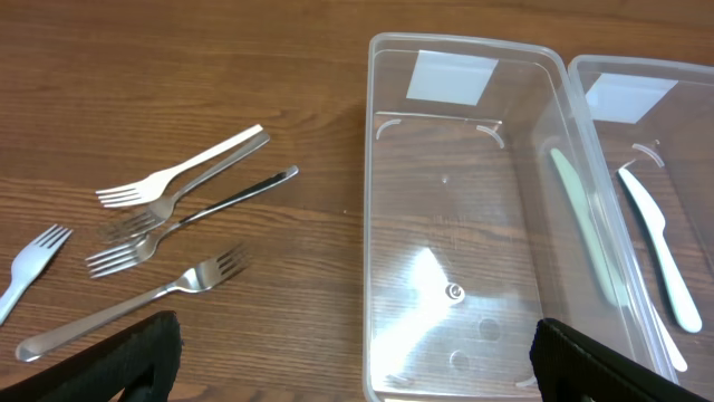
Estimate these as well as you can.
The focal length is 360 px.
Question: Where would the metal fork near <125, 256> land, top or bottom, once the image is given a quarter-turn clockwise?
Options: top | bottom
Answer: top

Question: Looking through the camera, which side of the white plastic knife near <687, 317> does the white plastic fork near <142, 191> not sit on, left or right?
Options: right | left
Answer: right

Question: Printed on a clear overhead transparency and flipped over, which side of the white plastic knife near <687, 317> would the metal handle near <259, 141> show up on, right or left?
Options: left | right
Answer: right

Question: One statement says the metal fork near <125, 256> is right of the image centre; another says it is left. Which should be rejected, the first or the second?
Options: the second | the first
Answer: the first

